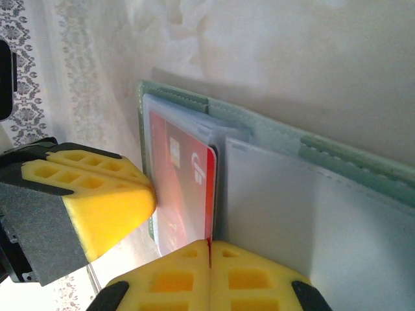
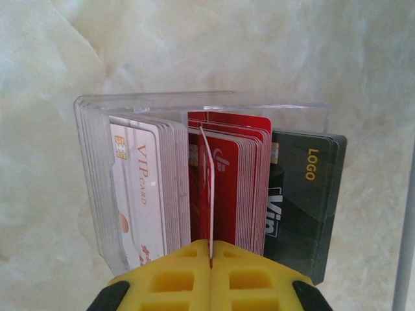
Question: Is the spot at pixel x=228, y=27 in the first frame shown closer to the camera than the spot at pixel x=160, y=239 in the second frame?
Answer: yes

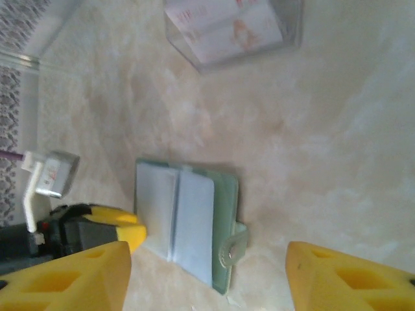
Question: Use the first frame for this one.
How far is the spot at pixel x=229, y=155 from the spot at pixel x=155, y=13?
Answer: 0.088 m

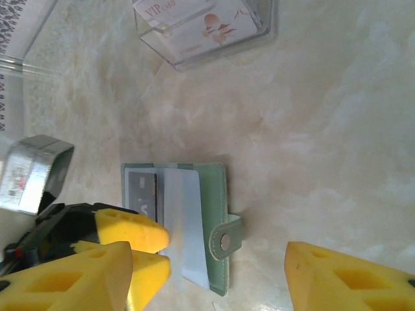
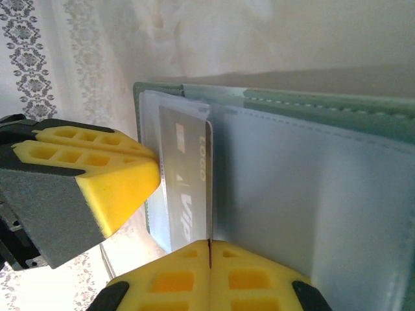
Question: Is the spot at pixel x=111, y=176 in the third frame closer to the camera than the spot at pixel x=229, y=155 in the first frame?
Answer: no

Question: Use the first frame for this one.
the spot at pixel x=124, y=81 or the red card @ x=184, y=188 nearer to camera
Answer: the red card @ x=184, y=188

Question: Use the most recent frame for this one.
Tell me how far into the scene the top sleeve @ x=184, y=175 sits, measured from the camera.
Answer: 0.104 m

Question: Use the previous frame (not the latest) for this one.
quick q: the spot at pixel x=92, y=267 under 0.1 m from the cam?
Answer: yes

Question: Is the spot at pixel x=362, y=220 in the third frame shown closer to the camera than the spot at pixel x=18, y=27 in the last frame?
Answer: yes

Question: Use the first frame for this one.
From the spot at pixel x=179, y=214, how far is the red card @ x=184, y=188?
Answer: 0.016 m

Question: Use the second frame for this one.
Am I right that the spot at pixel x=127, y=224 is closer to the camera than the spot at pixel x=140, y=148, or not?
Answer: no

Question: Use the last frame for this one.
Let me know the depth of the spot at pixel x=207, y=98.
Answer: 0.094 m

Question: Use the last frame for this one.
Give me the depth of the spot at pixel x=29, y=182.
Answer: 0.102 m

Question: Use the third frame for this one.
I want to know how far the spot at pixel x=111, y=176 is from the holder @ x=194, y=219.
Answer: 0.202 m

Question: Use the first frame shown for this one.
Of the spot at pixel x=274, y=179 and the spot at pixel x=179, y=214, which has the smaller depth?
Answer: the spot at pixel x=274, y=179

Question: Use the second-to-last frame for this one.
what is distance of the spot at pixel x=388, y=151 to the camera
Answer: 0.131 m

